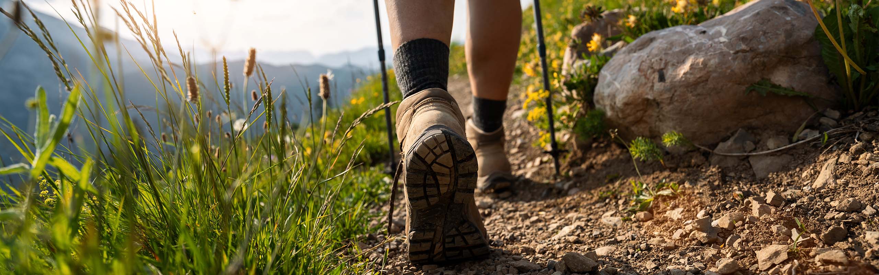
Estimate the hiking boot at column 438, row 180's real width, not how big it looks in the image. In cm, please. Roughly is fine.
10
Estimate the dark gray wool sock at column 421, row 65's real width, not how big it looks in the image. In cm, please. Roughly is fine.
9
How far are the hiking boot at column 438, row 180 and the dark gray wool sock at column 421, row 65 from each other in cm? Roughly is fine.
20
